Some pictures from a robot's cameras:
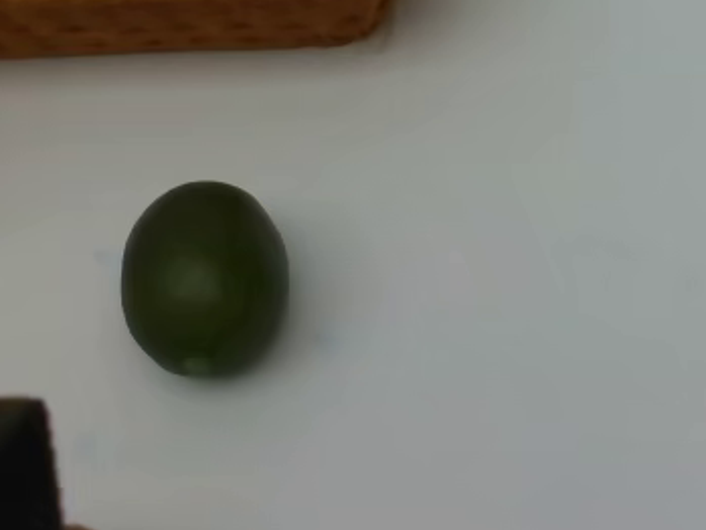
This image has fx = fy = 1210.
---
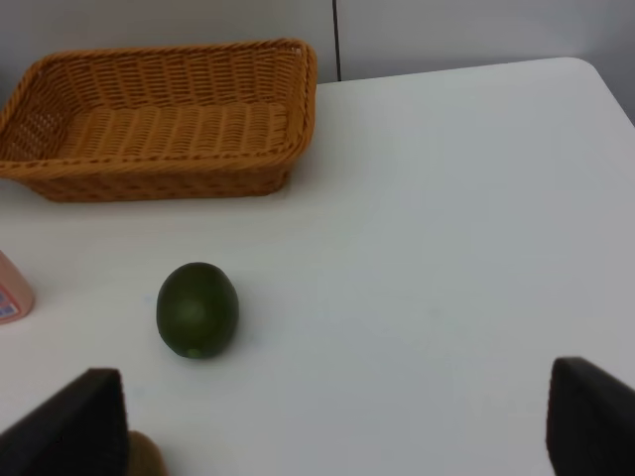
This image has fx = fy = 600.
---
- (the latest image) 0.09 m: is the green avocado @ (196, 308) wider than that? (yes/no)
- No.
